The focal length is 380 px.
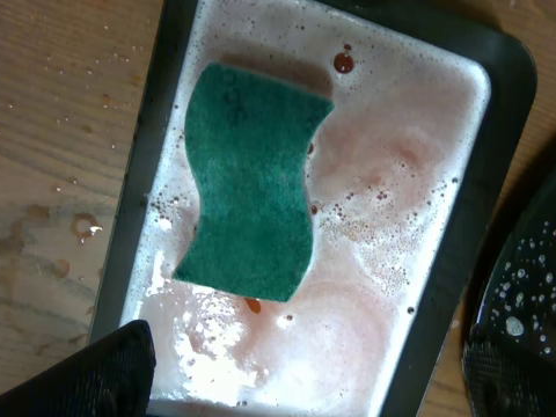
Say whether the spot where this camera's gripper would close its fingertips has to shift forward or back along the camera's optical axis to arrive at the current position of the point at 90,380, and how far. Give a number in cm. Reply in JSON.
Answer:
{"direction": "back", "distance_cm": 2.2}

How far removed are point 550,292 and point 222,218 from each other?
228 millimetres

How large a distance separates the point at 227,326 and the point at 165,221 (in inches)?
2.94

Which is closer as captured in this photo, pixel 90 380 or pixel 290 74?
pixel 90 380

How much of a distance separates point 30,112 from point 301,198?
152mm

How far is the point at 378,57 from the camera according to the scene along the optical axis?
210 mm

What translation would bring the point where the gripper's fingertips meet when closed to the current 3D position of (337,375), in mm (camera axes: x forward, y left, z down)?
(152, -33, 78)

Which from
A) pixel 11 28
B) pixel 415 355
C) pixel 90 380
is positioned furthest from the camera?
pixel 415 355

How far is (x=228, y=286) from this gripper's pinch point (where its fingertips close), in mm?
135

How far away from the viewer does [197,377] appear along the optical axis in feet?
0.792

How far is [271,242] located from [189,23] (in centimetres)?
12.6

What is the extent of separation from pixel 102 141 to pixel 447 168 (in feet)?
0.661

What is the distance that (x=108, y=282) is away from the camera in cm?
22.6

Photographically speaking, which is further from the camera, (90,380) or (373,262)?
(373,262)

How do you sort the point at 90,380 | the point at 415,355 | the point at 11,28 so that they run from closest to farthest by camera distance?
1. the point at 90,380
2. the point at 11,28
3. the point at 415,355

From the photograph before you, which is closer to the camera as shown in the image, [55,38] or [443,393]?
[55,38]

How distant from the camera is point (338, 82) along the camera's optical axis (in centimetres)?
21.2

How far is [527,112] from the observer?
0.712ft

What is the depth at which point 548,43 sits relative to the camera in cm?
21.9

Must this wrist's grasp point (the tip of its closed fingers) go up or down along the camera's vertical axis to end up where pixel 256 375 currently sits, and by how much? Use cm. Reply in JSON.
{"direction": "down", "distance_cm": 7.4}

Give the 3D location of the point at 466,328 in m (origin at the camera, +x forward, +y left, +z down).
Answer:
(0.251, -0.131, 0.084)

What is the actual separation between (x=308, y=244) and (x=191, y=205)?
7.1 cm

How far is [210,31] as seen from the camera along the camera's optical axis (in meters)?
0.204

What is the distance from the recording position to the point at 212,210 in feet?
0.702

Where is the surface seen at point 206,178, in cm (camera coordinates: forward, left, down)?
(21.1, 3.8, -1.6)

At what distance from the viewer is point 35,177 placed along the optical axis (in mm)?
217

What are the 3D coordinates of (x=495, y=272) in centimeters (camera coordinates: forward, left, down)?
(23.7, -14.4, 4.3)
